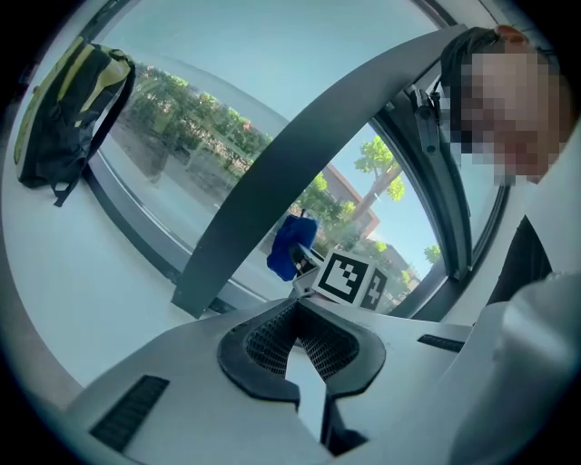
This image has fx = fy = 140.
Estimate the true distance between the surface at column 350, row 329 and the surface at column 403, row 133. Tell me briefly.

Around 423 mm.

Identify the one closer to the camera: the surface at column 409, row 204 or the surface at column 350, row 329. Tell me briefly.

the surface at column 350, row 329

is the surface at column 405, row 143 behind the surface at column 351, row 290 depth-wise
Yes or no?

yes

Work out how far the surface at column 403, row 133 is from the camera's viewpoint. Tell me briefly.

Its depth is about 241 mm.

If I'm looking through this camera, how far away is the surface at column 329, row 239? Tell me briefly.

About 390 mm.

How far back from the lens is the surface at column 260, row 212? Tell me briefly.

Around 187 mm.

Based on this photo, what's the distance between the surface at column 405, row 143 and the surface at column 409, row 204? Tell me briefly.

About 208 mm.

